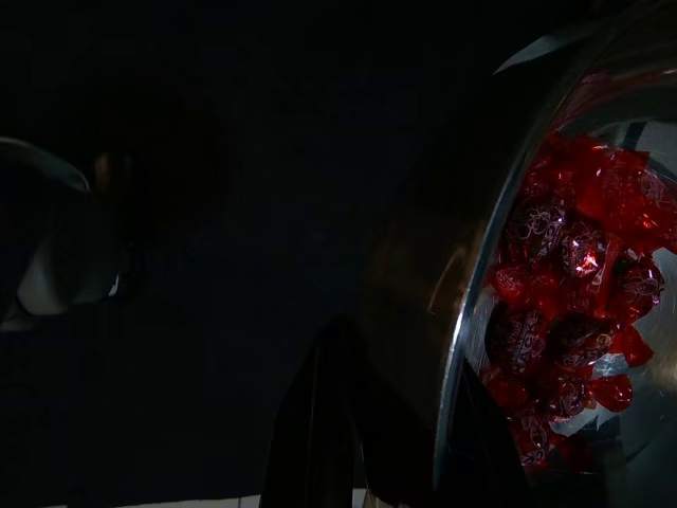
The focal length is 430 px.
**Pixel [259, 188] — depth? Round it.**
About 18 inches.

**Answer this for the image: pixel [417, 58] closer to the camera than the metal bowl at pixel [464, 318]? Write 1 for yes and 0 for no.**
0

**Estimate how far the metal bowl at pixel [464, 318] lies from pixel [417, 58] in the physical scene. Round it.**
About 17 inches.

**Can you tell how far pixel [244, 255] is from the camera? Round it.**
About 18 inches.

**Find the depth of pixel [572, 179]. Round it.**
About 5 inches.

